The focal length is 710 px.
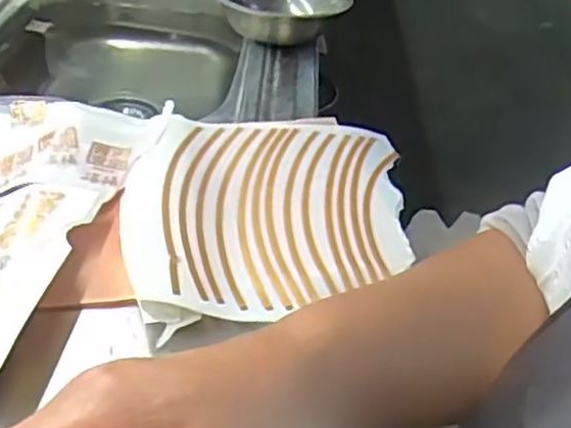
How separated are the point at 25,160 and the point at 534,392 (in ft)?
1.497

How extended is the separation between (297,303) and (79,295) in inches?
5.61

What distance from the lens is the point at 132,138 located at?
604mm

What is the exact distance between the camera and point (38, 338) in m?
0.441

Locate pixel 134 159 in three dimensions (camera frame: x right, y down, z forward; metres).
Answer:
(-0.123, -0.044, 0.583)

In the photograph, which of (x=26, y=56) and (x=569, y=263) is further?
(x=26, y=56)

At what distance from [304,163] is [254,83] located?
0.599 ft

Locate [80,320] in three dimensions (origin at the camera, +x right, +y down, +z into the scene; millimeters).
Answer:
(-132, 68, 451)

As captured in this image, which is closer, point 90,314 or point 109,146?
point 90,314

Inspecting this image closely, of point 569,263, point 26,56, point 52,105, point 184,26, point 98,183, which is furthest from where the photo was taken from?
point 184,26

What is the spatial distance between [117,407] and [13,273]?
24.0cm

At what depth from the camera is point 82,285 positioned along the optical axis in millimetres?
466

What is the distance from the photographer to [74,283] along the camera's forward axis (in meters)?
0.465

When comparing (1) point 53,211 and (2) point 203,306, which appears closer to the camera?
(2) point 203,306

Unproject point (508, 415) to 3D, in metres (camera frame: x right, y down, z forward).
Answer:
(0.081, 0.073, 0.254)

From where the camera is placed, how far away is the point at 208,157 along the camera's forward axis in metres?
0.579

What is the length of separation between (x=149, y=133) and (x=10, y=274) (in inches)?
8.60

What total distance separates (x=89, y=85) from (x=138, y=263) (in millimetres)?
559

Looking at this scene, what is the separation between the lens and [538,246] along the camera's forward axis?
13.40 inches

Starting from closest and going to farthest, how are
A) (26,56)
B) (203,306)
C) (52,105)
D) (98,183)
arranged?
(203,306) → (98,183) → (52,105) → (26,56)

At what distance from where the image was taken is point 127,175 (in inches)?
22.41

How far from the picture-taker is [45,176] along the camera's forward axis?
0.537m

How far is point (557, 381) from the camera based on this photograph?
0.233 metres
